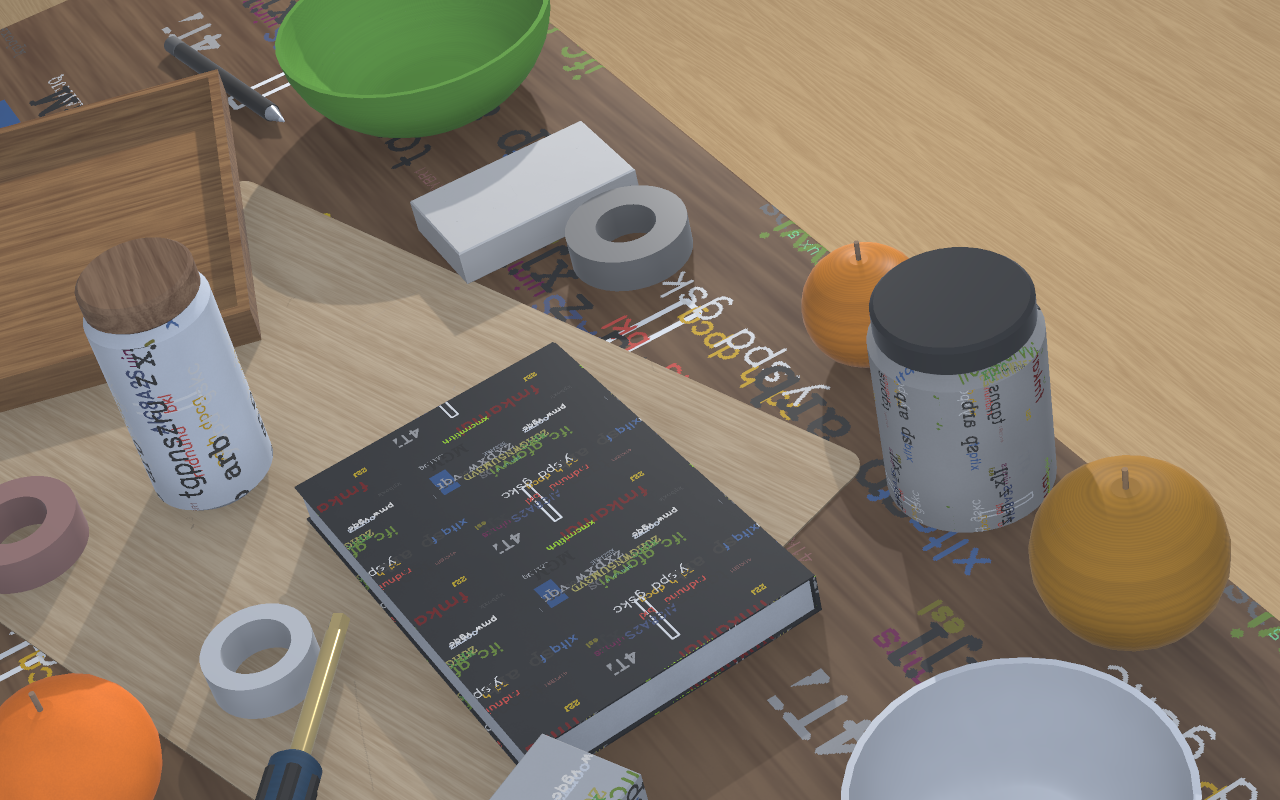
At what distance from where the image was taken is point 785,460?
1.048 m

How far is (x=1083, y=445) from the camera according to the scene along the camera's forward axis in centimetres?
207.2

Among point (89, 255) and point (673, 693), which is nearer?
point (673, 693)

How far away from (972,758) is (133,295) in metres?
0.422

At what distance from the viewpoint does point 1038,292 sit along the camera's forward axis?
224.2 centimetres

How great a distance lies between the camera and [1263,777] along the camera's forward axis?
2.858 ft

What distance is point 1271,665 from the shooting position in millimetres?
911

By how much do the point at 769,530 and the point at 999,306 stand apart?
0.155 meters

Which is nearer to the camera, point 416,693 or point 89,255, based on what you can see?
point 416,693

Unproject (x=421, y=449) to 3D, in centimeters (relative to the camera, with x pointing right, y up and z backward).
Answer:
(-10.3, -2.3, -106.5)

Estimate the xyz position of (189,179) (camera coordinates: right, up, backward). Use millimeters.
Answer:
(-259, 127, -1306)

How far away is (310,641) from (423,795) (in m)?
0.094

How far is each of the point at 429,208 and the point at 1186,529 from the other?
0.486 metres

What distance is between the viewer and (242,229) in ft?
4.084

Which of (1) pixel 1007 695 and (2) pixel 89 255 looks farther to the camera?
(2) pixel 89 255

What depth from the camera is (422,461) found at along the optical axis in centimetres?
105.9

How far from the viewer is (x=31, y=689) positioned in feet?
3.050
